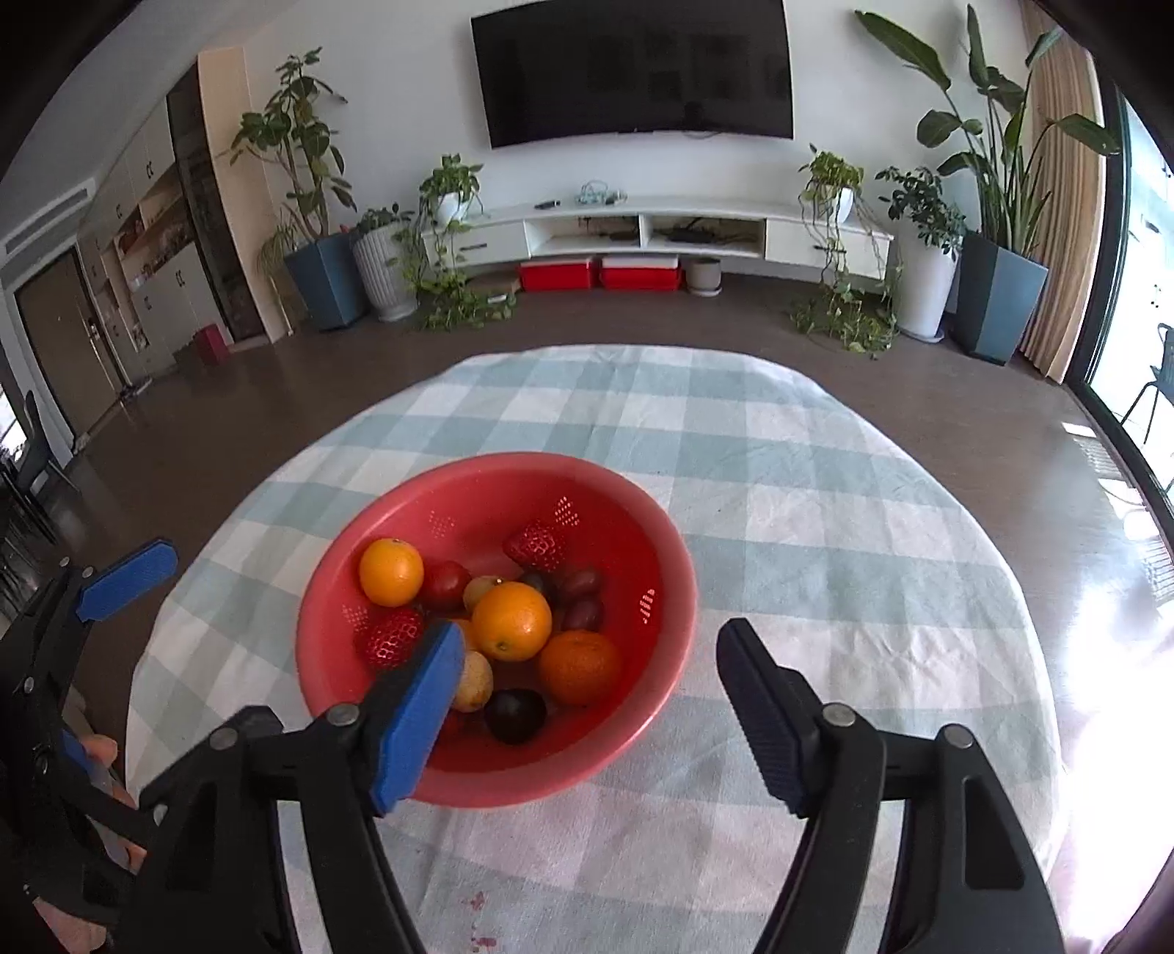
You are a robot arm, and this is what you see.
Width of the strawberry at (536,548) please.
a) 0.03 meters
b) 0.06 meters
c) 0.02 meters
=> a
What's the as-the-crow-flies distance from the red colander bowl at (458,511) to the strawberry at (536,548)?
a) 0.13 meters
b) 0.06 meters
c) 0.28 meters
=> b
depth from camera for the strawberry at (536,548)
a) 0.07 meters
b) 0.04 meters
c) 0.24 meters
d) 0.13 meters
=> c
